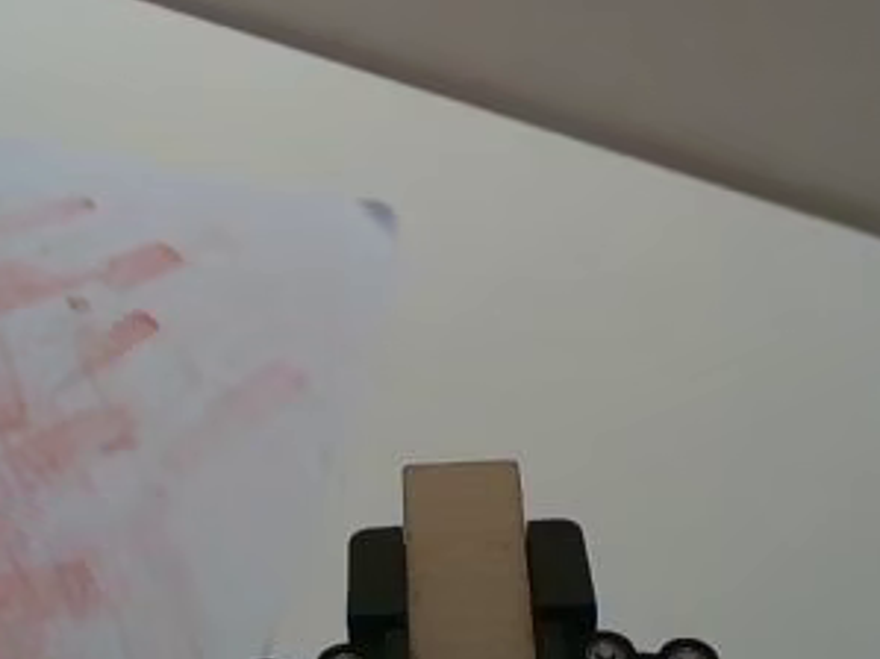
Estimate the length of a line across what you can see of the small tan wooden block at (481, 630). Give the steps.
True size ~ 1.6 cm
Endpoints: (411, 633), (532, 628)
Size in pixels = sqrt((532 - 411)**2 + (633 - 628)**2) = 121 px
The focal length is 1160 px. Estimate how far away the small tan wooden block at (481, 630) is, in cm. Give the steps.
Distance from the camera = focal length * true size / size in pixels = 1160 * 1.6 / 121 = 15.3 cm
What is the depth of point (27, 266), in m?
0.306
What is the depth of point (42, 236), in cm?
31.3
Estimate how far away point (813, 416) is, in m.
0.310
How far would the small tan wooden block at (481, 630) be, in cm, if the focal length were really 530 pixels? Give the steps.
Distance from the camera = focal length * true size / size in pixels = 530 * 1.6 / 121 = 7.0 cm
